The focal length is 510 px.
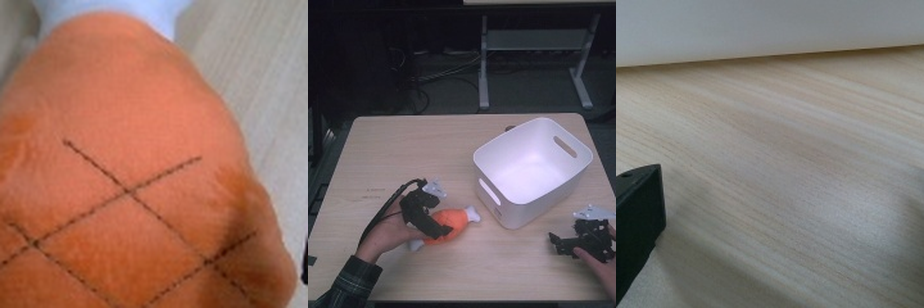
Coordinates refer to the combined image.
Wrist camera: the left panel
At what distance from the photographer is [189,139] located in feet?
0.350

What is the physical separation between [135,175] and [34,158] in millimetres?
21

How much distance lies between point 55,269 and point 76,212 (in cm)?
1.2

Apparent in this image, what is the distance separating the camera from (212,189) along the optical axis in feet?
0.326

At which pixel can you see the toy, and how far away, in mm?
(128, 273), 102 mm

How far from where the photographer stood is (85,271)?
100 mm

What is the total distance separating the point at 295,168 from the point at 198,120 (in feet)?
0.258

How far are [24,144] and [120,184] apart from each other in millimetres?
22

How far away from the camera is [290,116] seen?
0.175 metres

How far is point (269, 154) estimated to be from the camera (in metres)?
0.169

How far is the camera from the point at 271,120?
17.3 cm

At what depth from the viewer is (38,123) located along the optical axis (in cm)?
10.8

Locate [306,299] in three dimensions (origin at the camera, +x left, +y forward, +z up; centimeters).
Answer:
(-4.4, 15.9, -4.3)

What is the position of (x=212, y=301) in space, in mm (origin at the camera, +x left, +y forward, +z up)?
(-10, 95, -27)

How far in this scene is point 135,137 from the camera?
4.31 inches

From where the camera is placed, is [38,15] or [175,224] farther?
[38,15]

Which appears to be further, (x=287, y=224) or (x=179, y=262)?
(x=287, y=224)

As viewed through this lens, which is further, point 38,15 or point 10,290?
point 38,15
